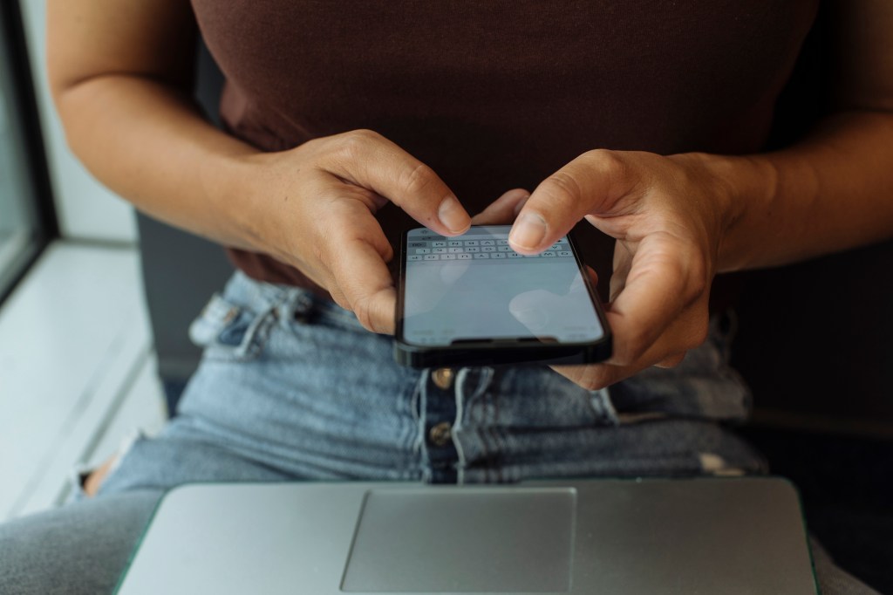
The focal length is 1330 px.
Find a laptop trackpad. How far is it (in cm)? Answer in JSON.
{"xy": [462, 541], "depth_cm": 56.6}
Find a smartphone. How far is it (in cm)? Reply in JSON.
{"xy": [494, 302], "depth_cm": 48.4}
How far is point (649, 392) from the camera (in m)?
0.662
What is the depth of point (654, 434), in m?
0.661
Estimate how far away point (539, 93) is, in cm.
54.7
